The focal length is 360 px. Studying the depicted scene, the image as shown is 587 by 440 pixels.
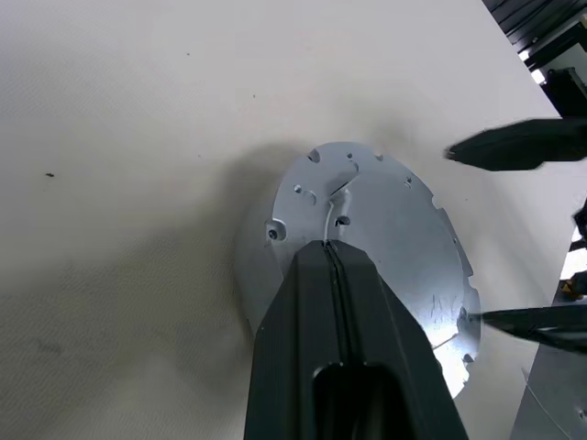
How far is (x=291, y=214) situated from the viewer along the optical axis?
10.7 cm

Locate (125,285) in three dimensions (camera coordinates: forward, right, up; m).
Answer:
(0.105, -0.049, -0.018)

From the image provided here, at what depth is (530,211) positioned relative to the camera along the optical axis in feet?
0.947

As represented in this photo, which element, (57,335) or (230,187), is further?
(230,187)

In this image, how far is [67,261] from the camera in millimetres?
98

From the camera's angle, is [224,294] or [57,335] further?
[224,294]

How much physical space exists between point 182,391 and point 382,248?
7.5 centimetres

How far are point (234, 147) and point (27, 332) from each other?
3.64 inches

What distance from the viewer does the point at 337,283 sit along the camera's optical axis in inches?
2.86

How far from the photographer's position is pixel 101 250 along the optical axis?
10.4 cm

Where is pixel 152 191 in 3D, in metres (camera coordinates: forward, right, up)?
(0.120, -0.047, 0.011)

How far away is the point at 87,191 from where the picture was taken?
0.354ft

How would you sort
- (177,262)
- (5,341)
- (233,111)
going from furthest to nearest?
(233,111) > (177,262) > (5,341)

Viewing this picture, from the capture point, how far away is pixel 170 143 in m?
0.130

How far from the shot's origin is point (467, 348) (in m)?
0.125

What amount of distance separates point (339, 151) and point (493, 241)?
0.165 metres

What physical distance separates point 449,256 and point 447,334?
0.095 ft

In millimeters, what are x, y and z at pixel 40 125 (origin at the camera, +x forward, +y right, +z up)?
(107, -76, 29)

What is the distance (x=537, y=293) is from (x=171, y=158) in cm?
25.7

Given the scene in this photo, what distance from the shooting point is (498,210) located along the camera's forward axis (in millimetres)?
258

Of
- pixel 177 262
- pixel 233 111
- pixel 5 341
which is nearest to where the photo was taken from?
pixel 5 341

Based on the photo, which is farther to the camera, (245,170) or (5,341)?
(245,170)

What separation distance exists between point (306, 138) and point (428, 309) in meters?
0.096
